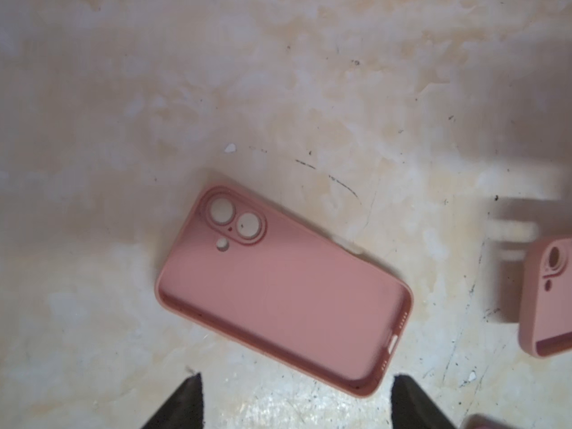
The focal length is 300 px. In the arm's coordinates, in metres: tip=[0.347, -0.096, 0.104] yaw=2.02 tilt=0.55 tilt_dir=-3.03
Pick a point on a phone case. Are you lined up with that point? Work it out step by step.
Phone case: at (275, 287)
Where the gripper would land: (264, 318)
Gap right in the image ≈ 0.007 m
Gap up in the image ≈ 0.017 m
Image right, in the arm's axes = (cos(yaw), sin(yaw)) = (cos(2.02), sin(2.02)) = (-0.434, 0.901)
Image up, in the arm's axes = (-sin(yaw), cos(yaw)) = (-0.901, -0.434)
Move = gap right × image right + gap up × image up = 0.007 × (-0.434, 0.901) + 0.017 × (-0.901, -0.434) = (-0.018, -0.001) m
New position = tip + move = (0.347, -0.096) + (-0.018, -0.001) = (0.329, -0.097) m
Distance to move = √((-0.018)² + (-0.001)²) = 0.018 m
Lined up (within 0.02 m)? 0.018 < 0.02, so yes
